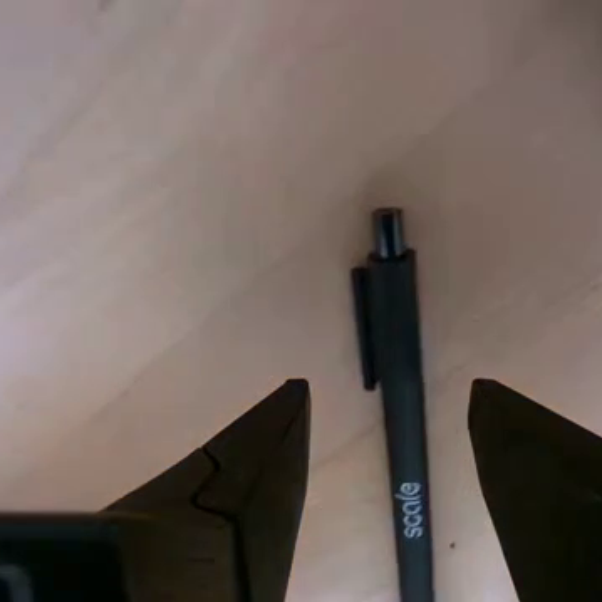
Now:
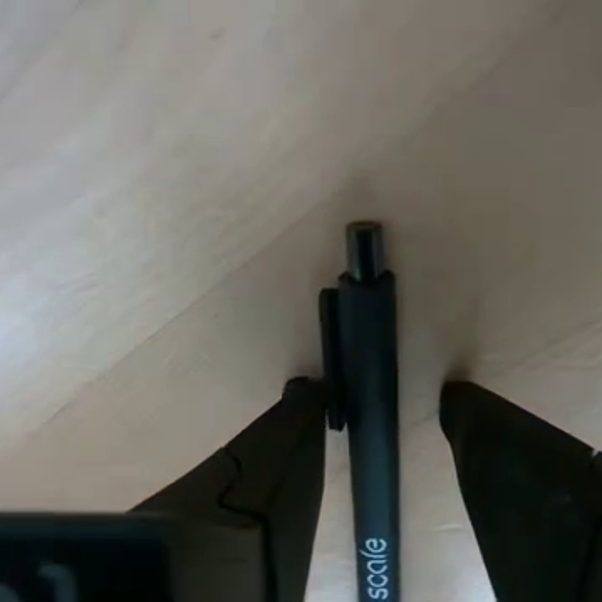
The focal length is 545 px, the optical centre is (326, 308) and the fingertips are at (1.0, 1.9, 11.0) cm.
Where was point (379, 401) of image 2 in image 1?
[406, 364]
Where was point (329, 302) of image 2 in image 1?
[360, 279]
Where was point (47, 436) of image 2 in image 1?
[107, 418]
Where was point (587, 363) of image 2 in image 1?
[585, 316]
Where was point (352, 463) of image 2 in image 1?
[386, 417]
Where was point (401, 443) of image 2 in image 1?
[427, 401]
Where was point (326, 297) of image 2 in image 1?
[356, 275]
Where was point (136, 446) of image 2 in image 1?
[188, 419]
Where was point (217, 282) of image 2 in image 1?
[260, 270]
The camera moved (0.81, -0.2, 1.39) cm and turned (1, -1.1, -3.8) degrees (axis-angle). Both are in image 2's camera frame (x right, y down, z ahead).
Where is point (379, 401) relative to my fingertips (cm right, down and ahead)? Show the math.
Match in image 1: (406, 364)
Lens distortion: small
Corrected for the turn = (406, 364) rotated by (-1, 1.1, 3.8) degrees = (413, 379)
Disparity in x = 413 - 379 = 34 px
Pixels from centre = 413 - 326 = 87 px
Depth = (focal length × move right - pixels from centre × move ahead) / disparity = (545 × 0.81 - 87 × 1.39) / 34 = (441.45 - 120.93) / 34 = 320.52 / 34 = 9.4 cm
Right of the camera = (x - centre x) × depth / focal length = (379 - 326) × 9.4 / 545 = 0.9 cm
Down from the camera = (y - centre y) × depth / focal length = (401 - 308) × 9.4 / 545 = 1.6 cm
Offset = (right, down, depth) - fingertips = (0.9, 1.6, 9.4) - (1.0, 1.9, 11.0) = (-0.1, -0.3, -1.6) cm
If I closed now, would that point be between the fingertips? yes
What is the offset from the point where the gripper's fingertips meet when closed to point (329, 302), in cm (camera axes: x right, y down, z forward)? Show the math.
Match in image 1: (360, 279)
Lens distortion: small
Corrected for the turn = (360, 279) rotated by (-1, 1.1, 3.8) degrees = (372, 291)
Disparity in x = 372 - 329 = 43 px
Pixels from centre = 372 - 326 = 46 px
Depth = (focal length × move right - pixels from centre × move ahead) / disparity = (545 × 0.81 - 46 × 1.39) / 43 = (441.45 - 63.94) / 43 = 377.51 / 43 = 8.8 cm
Right of the camera = (x - centre x) × depth / focal length = (329 - 326) × 8.8 / 545 = 0.0 cm
Down from the camera = (y - centre y) × depth / focal length = (302 - 308) × 8.8 / 545 = -0.1 cm
Offset = (right, down, depth) - fingertips = (0.0, -0.1, 8.8) - (1.0, 1.9, 11.0) = (-1.0, -2.0, -2.2) cm
If I closed now, would that point be between the fingertips? no
